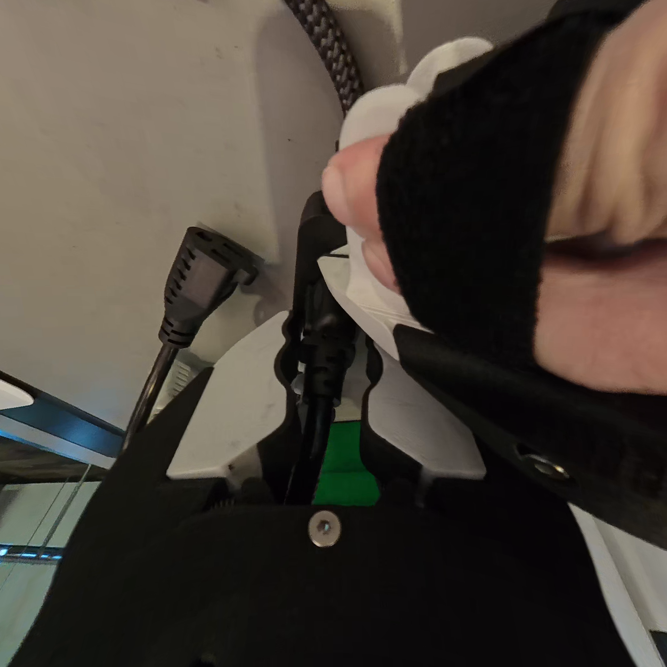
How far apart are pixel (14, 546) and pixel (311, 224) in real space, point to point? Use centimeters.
499
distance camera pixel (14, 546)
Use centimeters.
297
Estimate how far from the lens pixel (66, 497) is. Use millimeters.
3140
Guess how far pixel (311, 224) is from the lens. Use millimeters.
111
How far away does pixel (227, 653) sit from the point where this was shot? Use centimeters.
4
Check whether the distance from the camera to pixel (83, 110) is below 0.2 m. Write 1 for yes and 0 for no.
1
